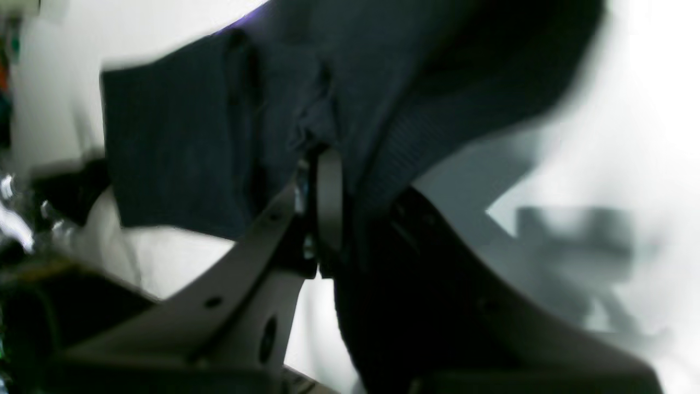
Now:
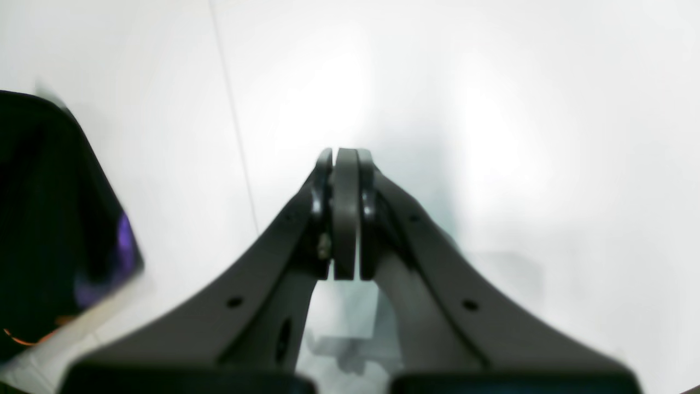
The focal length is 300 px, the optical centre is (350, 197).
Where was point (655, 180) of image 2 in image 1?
out of view
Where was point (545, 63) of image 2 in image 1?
out of view
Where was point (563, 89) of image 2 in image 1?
out of view
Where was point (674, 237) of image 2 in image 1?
out of view
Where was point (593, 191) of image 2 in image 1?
out of view
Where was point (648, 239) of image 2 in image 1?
out of view
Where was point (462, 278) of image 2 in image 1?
on the gripper
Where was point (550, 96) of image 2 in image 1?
out of view
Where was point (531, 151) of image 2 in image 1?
out of view
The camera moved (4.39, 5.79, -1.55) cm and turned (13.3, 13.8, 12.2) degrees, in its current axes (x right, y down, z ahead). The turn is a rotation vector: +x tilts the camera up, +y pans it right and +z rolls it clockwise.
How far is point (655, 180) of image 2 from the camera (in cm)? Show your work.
In image 1: out of view, so can't triangulate
Estimated depth ≈ 15.4 cm
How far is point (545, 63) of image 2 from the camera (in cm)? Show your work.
In image 1: out of view, so can't triangulate
Estimated depth ≈ 16.3 cm
